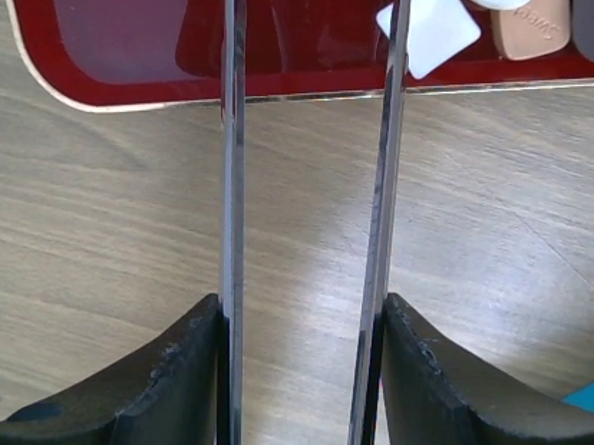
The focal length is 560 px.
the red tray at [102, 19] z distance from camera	224 millimetres
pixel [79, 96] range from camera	218 millimetres
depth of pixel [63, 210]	256 millimetres
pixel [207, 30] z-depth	223 millimetres
